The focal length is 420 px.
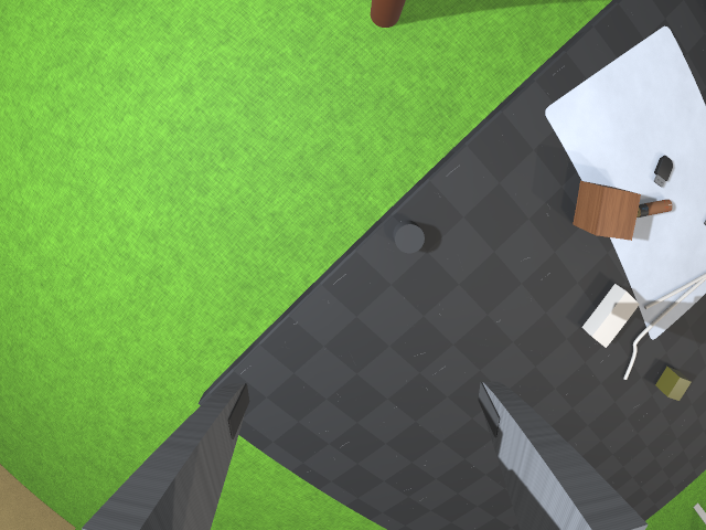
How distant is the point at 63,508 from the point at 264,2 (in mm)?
2862

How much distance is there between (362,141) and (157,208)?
71.6 centimetres

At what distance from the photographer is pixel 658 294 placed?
1.364ft

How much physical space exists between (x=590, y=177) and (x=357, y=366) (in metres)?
0.319

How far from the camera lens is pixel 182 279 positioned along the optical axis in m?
1.373

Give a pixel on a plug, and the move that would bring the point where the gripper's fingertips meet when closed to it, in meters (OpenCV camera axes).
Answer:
(663, 170), offset (0.338, -0.150, 0.224)

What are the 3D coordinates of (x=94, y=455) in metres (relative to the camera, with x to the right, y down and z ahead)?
(-1.299, 0.946, 1.662)

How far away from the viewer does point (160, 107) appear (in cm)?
119.7

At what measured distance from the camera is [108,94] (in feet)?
3.861

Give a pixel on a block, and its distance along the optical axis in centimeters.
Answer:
(606, 210), 34.0 centimeters

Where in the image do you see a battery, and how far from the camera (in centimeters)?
(654, 208), 37.0 centimeters

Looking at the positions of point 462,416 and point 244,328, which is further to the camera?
point 244,328

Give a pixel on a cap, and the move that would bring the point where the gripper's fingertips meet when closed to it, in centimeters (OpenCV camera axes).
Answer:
[408, 236], offset (4.7, -7.1, 23.9)

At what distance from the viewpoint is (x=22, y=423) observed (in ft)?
5.362

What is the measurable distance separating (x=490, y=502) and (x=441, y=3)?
4.231 ft

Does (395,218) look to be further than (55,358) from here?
No

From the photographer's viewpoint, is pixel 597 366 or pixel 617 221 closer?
pixel 617 221

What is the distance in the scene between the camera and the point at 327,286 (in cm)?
41.6

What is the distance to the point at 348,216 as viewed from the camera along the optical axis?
4.277 feet

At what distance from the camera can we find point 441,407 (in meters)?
0.460

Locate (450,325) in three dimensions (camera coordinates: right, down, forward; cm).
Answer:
(10.2, 6.3, 42.8)
